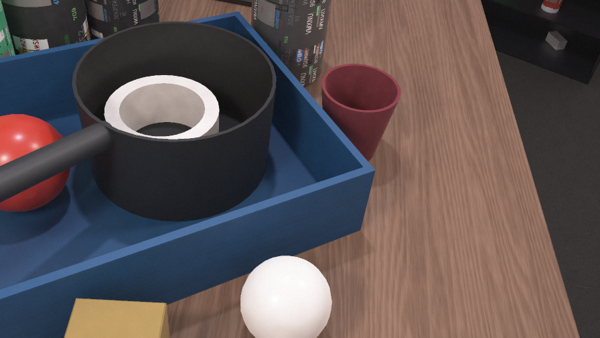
[request] Nearer to camera: the cup @ (360, 96), or the pot @ (158, 163)?
A) the pot
B) the cup
[reply] A) the pot
[request] how far is it the surface at (582, 275) to the pot @ (158, 163)
A) 290.9 cm
B) 138.1 cm
[reply] B) 138.1 cm
[request] The ball @ (286, 299): more than 24 cm from the lens or not?
A) No
B) Yes
[reply] B) Yes
[request] What's the distance to the surface at (155, 145) from the camera position?
A) 206.0 cm
B) 47.8 cm
C) 99.3 cm
[reply] B) 47.8 cm
[request] What distance is there between the ball @ (286, 299) and the cup @ (360, 96)?
A) 26.6 cm
B) 14.4 cm
C) 7.8 cm
[reply] A) 26.6 cm
[request] Are the camera and the surface at (197, 151) more than 30 cm apart?
A) Yes
B) No
[reply] A) Yes
[request] Estimate the distance from the camera to the surface at (582, 275).
A) 157.1 cm
B) 302.8 cm
[reply] A) 157.1 cm
[request] From where the camera stands, is the surface at (242, 17) or the surface at (568, 310) closer?
A) the surface at (242, 17)
B) the surface at (568, 310)
[reply] B) the surface at (568, 310)
